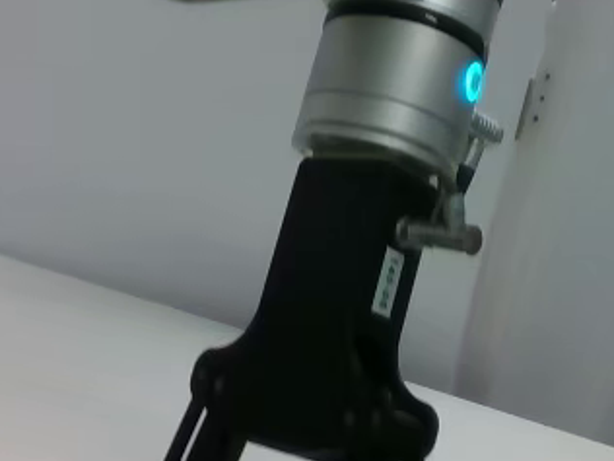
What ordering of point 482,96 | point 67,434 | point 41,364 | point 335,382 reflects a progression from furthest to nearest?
point 482,96, point 41,364, point 67,434, point 335,382

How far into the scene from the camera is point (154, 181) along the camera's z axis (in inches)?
33.05

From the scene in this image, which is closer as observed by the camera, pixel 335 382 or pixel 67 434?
pixel 335 382

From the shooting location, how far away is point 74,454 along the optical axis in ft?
1.797

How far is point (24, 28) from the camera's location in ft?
2.751

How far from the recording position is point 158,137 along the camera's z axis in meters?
0.835

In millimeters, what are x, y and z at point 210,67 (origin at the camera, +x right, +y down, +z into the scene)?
(-67, -115, 823)

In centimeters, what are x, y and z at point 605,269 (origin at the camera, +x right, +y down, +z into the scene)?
(21.5, 2.7, 87.3)

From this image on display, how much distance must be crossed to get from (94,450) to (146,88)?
341mm

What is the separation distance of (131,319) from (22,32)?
231mm

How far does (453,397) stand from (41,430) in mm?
316

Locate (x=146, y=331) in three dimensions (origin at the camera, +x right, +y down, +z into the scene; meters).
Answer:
(-0.102, 0.064, 0.756)

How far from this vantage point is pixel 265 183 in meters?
0.828

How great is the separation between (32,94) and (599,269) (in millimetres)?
428

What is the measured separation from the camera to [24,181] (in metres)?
0.854

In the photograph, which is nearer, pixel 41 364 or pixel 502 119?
pixel 41 364

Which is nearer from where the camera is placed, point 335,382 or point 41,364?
point 335,382

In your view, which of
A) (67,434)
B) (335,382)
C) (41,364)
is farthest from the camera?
(41,364)

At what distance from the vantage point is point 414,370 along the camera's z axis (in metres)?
0.830

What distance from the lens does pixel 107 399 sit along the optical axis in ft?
2.047

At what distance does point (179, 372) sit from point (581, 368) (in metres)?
0.335

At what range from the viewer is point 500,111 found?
2.632 feet

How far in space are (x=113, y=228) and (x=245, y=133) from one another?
0.393 ft
